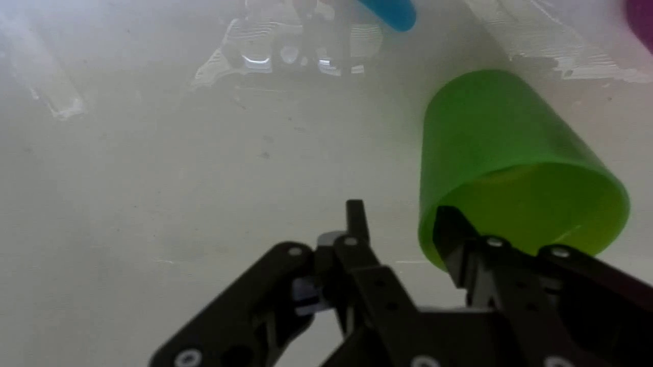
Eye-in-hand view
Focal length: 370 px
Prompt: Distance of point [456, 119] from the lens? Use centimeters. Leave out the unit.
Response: 16.2

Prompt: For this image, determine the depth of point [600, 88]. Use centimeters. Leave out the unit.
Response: 19.9

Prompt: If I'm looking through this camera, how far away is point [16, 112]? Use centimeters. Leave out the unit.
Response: 20.1

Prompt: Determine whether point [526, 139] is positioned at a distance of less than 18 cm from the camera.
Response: yes

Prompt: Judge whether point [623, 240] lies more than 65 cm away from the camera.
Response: no

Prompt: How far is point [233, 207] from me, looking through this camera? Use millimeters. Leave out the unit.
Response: 260

